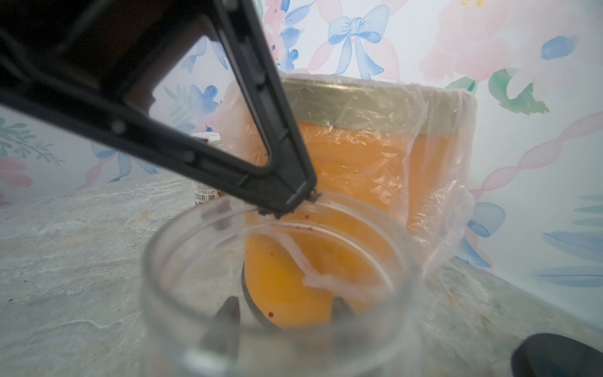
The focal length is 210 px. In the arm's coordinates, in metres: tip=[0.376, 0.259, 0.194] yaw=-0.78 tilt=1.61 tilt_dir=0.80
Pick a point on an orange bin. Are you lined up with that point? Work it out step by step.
Orange bin: pixel (375, 146)
Where the gripper would land if lowered straight down: below the image
Error right in the image ≈ 0.056 m
Error up in the image ≈ 0.083 m
Image right, in the arm's axes = (cos(yaw), sin(yaw)) = (cos(-0.78), sin(-0.78)) = (0.711, -0.703)
Image up, in the arm's axes = (-sin(yaw), cos(yaw)) = (0.703, 0.711)
Move = error right × image right + error up × image up = 0.056 × (0.711, -0.703) + 0.083 × (0.703, 0.711) = (0.098, 0.020) m
Goal = tip + move = (0.376, 0.259) + (0.098, 0.020) = (0.474, 0.279) m
Length of the move = √(0.098² + 0.020²) = 0.100 m
Lined up (within 0.02 m)? 0.100 ≥ 0.02, so no
